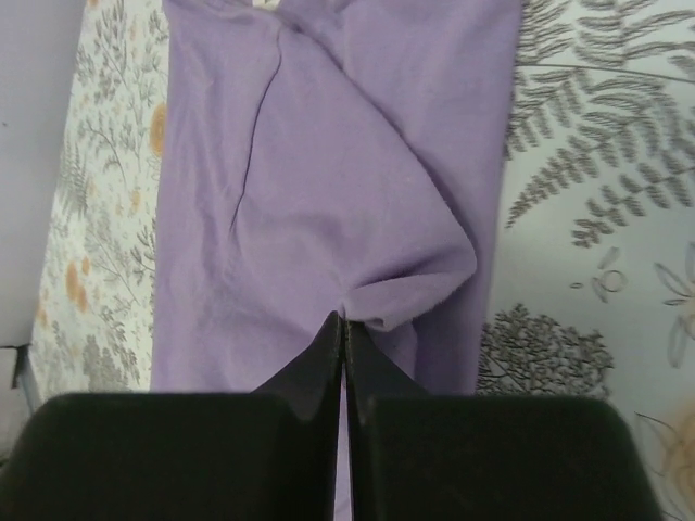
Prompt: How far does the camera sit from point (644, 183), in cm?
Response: About 11.6 centimeters.

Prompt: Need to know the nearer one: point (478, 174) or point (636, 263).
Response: Point (636, 263).

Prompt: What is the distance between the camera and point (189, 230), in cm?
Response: About 26.2 centimeters.

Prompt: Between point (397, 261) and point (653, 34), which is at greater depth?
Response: Point (397, 261).

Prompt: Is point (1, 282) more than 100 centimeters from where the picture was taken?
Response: No.

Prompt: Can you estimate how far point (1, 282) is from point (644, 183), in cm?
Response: About 72.7 centimeters.

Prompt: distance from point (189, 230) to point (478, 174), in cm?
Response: About 18.4 centimeters.

